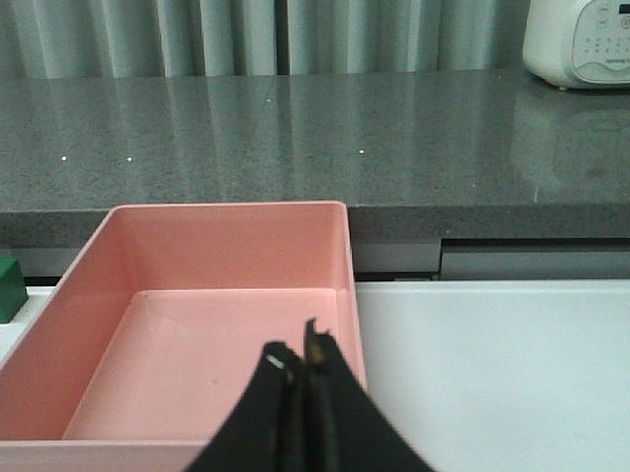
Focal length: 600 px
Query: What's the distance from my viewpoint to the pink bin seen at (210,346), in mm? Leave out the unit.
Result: 560
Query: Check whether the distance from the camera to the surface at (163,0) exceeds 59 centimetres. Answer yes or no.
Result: yes
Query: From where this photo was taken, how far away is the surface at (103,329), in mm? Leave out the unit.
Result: 553
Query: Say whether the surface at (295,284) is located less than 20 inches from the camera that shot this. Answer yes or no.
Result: no
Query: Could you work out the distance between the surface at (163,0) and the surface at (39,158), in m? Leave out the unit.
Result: 0.513
